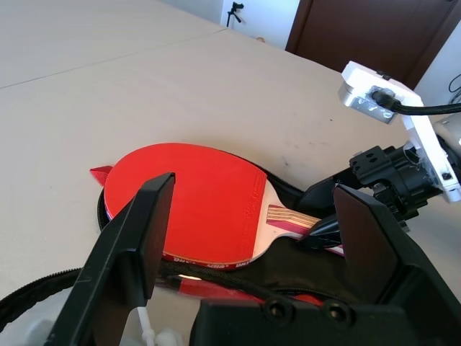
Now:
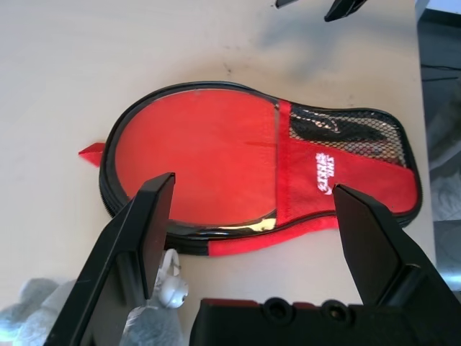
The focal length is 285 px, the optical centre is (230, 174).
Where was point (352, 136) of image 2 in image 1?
hidden
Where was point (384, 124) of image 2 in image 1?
hidden
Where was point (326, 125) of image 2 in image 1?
hidden
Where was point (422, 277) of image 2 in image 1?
on the gripper
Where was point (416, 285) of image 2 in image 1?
on the gripper
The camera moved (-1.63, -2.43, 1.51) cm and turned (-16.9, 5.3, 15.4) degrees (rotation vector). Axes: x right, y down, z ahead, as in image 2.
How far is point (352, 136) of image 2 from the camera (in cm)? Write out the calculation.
In image 1: hidden, so can't triangulate
Depth ≈ 30.3 cm
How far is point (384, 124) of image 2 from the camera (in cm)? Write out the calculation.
In image 1: hidden, so can't triangulate
Depth ≈ 30.9 cm
